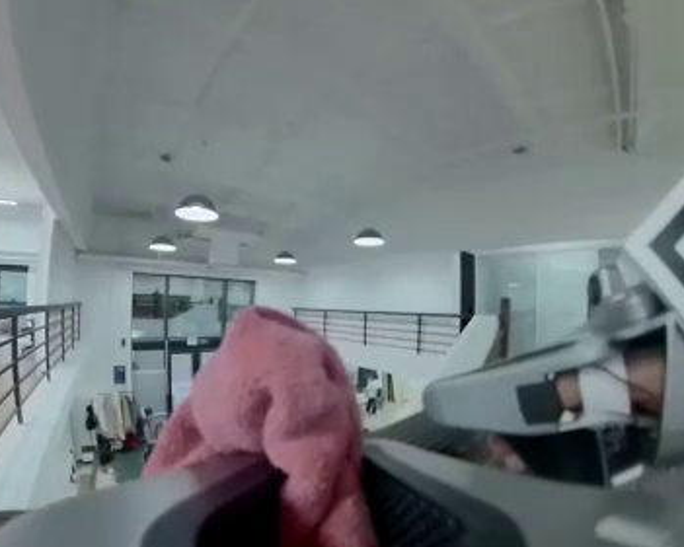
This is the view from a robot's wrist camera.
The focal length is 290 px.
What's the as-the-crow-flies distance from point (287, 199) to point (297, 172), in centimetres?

108.0 cm

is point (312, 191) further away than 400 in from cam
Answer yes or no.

no

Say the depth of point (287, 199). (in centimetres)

610.2 cm

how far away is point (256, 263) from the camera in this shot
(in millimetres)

8097 mm

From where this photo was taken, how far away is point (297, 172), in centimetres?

511.5 cm

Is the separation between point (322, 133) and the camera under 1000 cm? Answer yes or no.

yes

